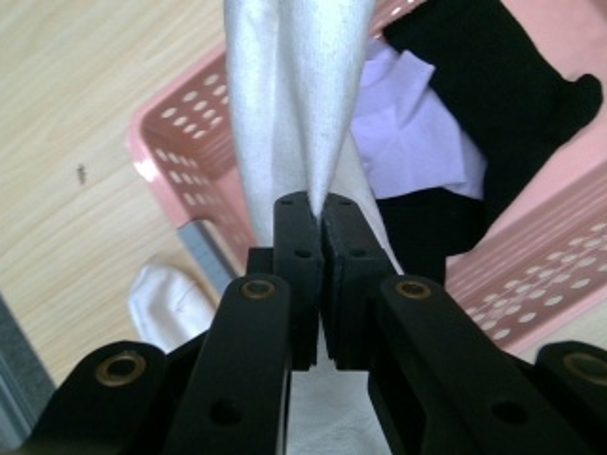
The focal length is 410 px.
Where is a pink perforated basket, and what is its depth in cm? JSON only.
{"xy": [590, 230], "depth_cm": 25.0}
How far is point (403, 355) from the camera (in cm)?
6.6
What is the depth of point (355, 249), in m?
0.086
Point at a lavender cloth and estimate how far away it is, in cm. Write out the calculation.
Location: (420, 154)
Edges: (418, 59), (418, 190)
Span in the image = 190 - 59 = 131 px
Actual span ≈ 8.2 cm
Distance from the camera = focal length × actual span / span in the image = 410 × 8.2 / 131 = 25.7 cm
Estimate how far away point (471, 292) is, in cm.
27.2
